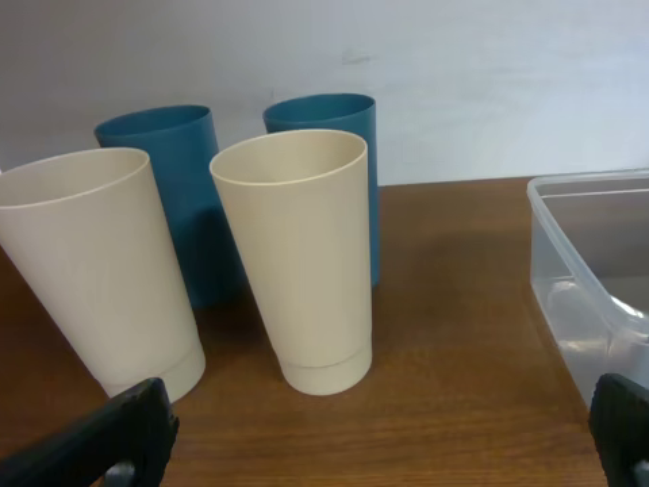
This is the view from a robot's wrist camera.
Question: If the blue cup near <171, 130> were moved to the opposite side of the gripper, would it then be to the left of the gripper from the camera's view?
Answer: no

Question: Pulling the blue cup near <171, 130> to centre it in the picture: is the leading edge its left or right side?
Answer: right

